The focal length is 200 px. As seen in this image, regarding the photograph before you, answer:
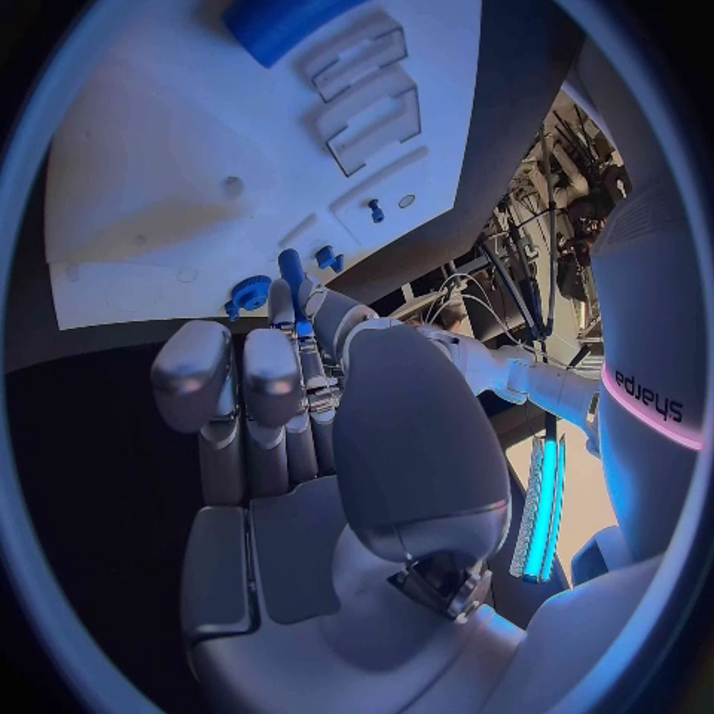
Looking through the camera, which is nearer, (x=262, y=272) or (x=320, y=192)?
(x=320, y=192)

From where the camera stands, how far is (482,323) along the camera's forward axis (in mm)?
1321

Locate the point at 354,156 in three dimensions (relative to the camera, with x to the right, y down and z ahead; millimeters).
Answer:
(2, -118, 120)

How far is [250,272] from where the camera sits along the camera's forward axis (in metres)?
0.230

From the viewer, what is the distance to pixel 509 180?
0.238 m

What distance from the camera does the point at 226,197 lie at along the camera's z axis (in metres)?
0.118

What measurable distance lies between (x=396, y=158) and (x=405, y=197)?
60 mm

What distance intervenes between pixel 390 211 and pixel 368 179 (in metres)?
0.070

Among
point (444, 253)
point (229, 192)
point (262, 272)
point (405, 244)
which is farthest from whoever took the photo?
point (444, 253)

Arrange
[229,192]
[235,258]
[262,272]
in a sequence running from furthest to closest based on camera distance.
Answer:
[262,272] > [235,258] > [229,192]

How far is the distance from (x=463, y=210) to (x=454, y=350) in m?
0.219

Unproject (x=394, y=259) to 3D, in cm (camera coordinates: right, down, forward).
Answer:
(9.7, -17.5, 42.6)

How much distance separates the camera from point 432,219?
0.306 meters

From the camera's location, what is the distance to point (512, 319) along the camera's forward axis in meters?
1.247

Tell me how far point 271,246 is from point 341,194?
0.091 meters

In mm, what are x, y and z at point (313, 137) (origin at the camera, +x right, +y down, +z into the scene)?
(-28, -126, 109)

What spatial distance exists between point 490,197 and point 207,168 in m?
0.433

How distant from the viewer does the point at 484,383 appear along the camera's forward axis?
1.210 feet

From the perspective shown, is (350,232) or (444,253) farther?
(444,253)

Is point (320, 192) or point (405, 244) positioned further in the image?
point (405, 244)

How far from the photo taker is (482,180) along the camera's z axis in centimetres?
23.1

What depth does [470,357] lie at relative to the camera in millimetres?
347

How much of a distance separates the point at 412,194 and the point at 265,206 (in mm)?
172
